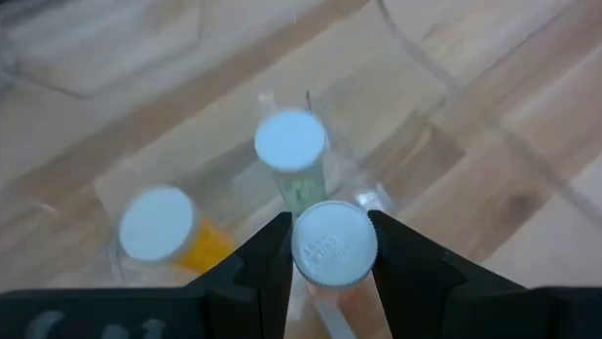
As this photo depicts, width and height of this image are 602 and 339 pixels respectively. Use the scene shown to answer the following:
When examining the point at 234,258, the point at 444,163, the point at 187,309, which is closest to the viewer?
the point at 187,309

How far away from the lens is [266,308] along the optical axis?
2.58 inches

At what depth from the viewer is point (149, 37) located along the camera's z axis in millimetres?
243

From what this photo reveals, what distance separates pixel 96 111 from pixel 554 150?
0.288 meters

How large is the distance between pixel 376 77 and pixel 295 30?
72mm

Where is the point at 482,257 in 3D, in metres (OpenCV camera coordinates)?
(0.090, 0.043, 0.154)

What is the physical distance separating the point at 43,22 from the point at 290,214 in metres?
0.300

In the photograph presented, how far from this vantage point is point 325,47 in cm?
22.3

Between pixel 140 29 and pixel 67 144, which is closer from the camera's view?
pixel 67 144

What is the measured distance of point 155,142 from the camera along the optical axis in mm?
200

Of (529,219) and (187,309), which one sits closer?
(187,309)

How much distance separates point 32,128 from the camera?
215mm

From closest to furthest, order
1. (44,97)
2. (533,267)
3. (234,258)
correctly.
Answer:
(234,258)
(533,267)
(44,97)

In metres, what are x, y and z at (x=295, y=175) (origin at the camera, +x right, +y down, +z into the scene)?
(-0.002, 0.002, 0.116)

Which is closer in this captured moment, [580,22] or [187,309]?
[187,309]

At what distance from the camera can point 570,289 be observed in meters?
0.034

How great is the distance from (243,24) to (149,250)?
0.629 ft

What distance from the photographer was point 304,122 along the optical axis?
4.63 inches

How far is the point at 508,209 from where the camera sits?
0.536 ft

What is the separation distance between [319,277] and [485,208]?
0.120 metres

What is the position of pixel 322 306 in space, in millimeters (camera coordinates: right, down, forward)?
(11, 66, 151)

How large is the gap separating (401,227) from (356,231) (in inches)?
0.51

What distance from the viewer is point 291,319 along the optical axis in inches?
5.95
